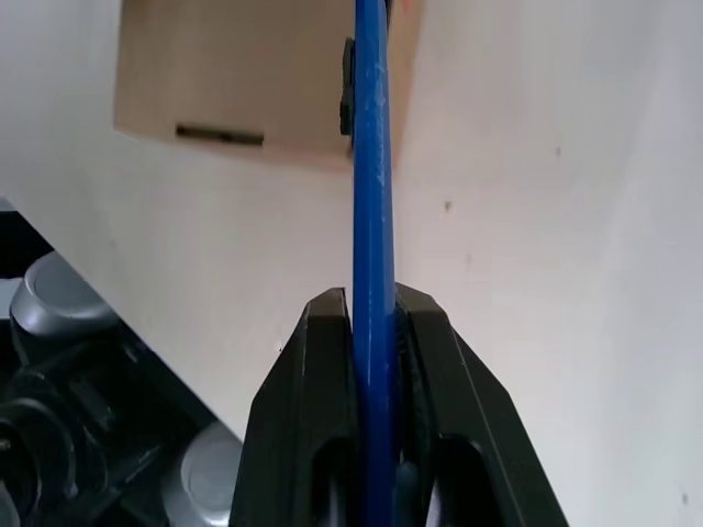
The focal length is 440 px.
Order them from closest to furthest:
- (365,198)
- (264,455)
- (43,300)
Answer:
(264,455), (365,198), (43,300)

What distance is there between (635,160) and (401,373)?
0.493 feet

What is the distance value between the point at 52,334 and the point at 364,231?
0.399 meters

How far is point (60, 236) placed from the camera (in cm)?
26.8

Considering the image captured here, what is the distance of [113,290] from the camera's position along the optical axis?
0.254 meters

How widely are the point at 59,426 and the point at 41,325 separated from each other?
0.337ft

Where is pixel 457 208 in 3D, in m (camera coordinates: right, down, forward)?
(0.048, -0.024, 0.183)

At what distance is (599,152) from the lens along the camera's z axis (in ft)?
0.546

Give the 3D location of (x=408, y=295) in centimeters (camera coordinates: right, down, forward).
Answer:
(1.2, 0.6, 8.1)

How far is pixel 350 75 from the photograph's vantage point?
0.092 meters

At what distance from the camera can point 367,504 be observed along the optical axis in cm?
6.1

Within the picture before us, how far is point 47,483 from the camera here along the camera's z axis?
297 millimetres

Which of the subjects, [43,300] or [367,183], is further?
[43,300]

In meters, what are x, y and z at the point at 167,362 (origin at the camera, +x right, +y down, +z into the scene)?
(-0.100, 0.056, 0.242)

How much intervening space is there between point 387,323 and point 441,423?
0.74 inches

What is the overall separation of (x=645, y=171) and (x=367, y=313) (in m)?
0.150

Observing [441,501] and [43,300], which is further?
[43,300]

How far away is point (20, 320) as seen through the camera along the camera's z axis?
0.378 meters

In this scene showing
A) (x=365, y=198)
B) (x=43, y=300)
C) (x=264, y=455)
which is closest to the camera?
(x=264, y=455)

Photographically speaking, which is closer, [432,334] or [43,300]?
[432,334]

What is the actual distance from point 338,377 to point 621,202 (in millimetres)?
155

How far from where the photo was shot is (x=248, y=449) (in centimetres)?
5.7

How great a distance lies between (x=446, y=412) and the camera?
0.191 ft
